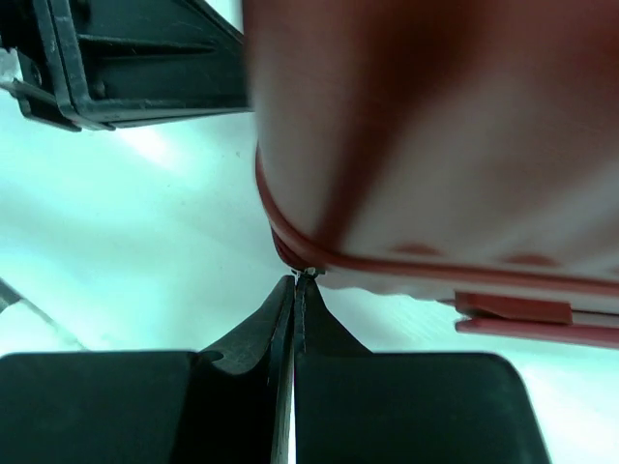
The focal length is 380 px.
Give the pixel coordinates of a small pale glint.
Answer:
[310, 270]

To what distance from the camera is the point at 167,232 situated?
0.858 ft

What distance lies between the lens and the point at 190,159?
0.277 m

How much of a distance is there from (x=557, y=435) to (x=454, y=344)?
8.0cm

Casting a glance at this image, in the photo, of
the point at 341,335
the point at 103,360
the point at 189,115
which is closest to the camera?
the point at 103,360

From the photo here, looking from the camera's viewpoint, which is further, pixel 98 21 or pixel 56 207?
pixel 56 207

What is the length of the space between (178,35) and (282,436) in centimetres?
13.8

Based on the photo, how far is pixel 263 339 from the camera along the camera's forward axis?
8.5cm

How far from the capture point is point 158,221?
26.3 centimetres

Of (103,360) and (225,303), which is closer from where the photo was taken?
(103,360)

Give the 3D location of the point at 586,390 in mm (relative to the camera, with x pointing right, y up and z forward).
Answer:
(174, -98, 238)

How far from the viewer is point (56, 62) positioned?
0.398ft

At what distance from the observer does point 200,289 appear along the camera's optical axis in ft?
0.824

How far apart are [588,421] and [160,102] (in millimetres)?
295

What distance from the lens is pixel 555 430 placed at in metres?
0.232

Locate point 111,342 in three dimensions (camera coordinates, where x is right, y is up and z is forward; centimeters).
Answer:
(-12.7, -6.9, 24.1)

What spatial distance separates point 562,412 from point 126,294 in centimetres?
28.7

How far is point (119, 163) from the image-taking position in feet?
0.902
